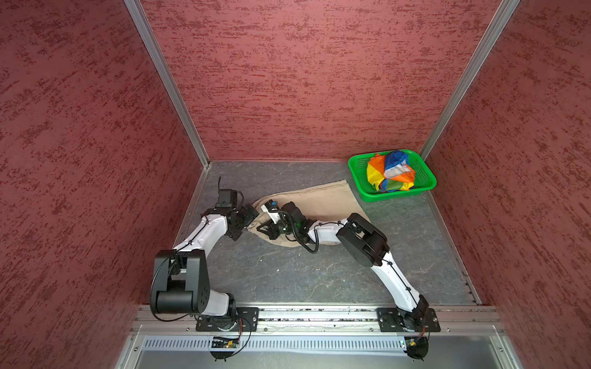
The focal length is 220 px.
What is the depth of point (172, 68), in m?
0.887
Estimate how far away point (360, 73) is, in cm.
89.3
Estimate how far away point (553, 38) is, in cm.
61.0
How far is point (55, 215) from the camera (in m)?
0.510
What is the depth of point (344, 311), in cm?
78.6
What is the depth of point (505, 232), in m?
0.743
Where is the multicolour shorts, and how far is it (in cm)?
(392, 171), 101.5 cm
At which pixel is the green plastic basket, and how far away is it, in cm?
(397, 174), 98.2 cm
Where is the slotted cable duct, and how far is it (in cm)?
(150, 342), 71.2 cm
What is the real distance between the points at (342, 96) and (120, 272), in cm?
102.2
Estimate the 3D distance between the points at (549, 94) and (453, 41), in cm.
36.4
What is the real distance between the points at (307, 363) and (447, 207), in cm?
87.3
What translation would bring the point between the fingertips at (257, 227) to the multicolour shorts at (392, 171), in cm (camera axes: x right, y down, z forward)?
59.9, -24.0, 7.7
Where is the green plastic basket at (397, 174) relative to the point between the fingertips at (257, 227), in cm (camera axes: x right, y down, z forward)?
60.8, -22.4, 4.3
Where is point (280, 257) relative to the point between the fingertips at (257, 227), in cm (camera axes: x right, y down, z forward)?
10.1, 11.1, -4.2
